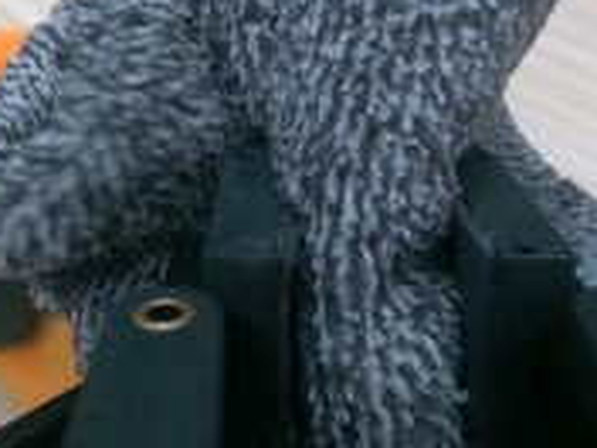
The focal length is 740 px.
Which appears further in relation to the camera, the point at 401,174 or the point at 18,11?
the point at 18,11

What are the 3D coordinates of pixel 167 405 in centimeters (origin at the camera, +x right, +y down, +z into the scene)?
(-1.0, 1.4, 6.0)

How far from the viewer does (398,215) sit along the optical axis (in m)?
0.08

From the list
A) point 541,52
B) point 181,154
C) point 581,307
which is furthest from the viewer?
point 541,52

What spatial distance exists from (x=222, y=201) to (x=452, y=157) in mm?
26

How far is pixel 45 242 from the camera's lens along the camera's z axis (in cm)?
9.1

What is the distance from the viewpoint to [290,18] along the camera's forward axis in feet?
0.28

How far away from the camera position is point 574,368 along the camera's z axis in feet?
0.23

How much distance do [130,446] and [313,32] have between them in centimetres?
4.9

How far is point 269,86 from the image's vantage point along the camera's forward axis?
0.294 ft

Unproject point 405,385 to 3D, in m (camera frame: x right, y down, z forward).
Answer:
(0.011, 0.016, 0.078)

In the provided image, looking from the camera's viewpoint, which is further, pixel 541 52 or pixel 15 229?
pixel 541 52

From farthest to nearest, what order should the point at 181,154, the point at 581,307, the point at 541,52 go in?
1. the point at 541,52
2. the point at 181,154
3. the point at 581,307

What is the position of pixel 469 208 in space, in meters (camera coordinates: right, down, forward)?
(0.019, -0.002, 0.083)

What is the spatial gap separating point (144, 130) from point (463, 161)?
1.59 inches

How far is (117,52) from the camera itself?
0.305ft

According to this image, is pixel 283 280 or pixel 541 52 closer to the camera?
pixel 283 280

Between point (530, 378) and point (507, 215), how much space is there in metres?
0.02

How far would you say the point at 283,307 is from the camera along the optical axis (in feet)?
0.25

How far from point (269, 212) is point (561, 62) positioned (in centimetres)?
23.7

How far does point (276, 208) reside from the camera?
0.08 metres

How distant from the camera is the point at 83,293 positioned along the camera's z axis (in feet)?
0.33
